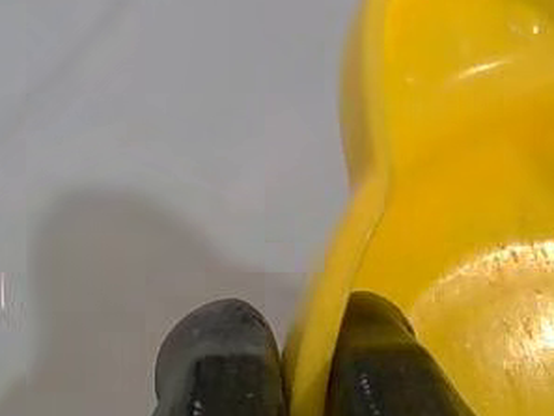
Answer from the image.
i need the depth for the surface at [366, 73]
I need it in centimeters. 9.7cm
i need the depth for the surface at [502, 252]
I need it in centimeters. 13.5cm
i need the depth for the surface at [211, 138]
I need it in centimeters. 19.6cm
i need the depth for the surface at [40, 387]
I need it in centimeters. 13.6cm
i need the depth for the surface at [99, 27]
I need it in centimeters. 20.0cm
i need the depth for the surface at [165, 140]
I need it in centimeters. 18.8cm
